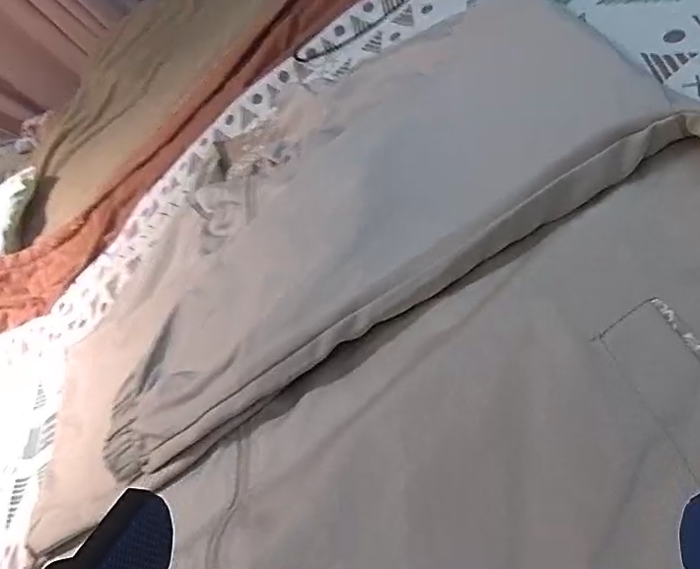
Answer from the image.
<question>What is the depth value of the spot at (666,17) in cm?</question>
<answer>35.5 centimetres</answer>
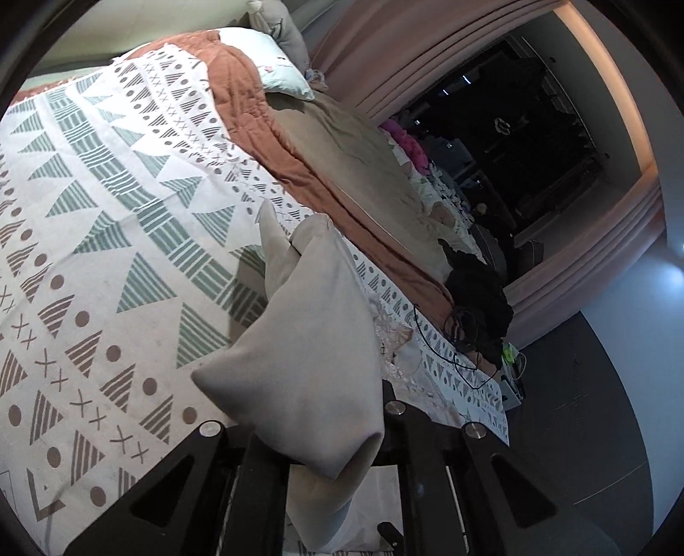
<question>What is the depth value of the spot at (372,282) in cm?</question>
<answer>57.6 centimetres</answer>
